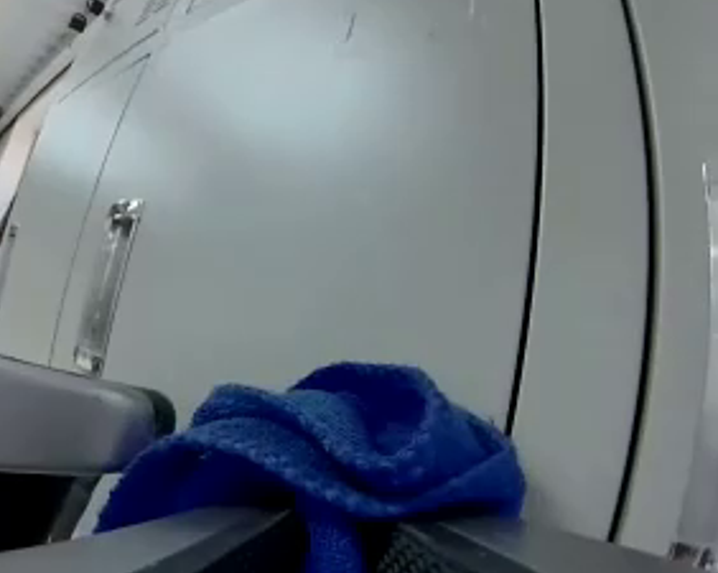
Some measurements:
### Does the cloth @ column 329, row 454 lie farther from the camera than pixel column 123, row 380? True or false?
False.

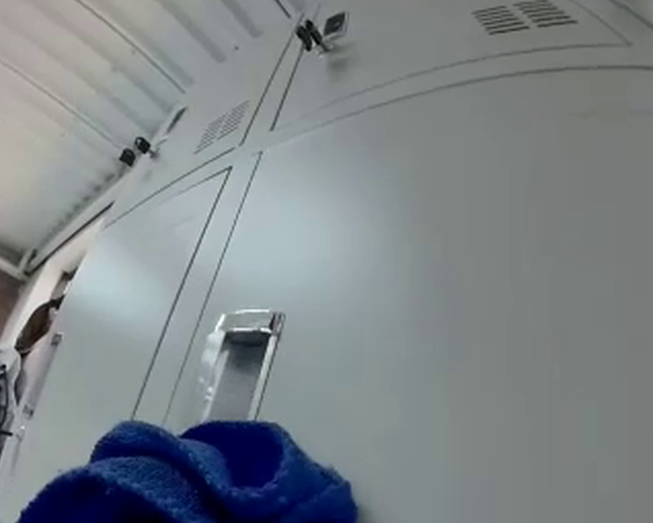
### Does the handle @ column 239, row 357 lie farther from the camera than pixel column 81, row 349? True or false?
False.

